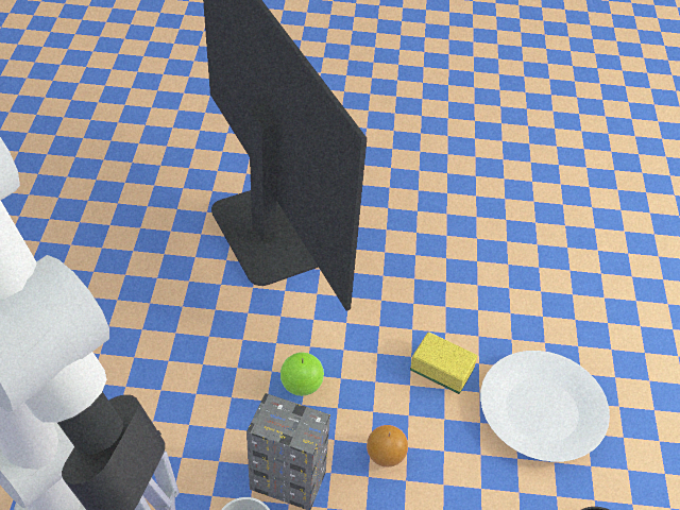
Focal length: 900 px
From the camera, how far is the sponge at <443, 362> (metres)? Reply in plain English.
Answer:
From where the picture was taken, the sponge at <443, 362> is about 1.41 m away.
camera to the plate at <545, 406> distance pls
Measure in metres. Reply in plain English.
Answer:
Along the camera's viewing axis, the plate at <545, 406> is 1.41 m out.
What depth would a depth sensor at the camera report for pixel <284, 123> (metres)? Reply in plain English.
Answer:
The camera depth at pixel <284, 123> is 1.37 m.
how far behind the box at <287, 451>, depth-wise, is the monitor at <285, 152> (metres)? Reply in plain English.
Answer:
Relative to the box at <287, 451>, the monitor at <285, 152> is further back by 0.24 m.
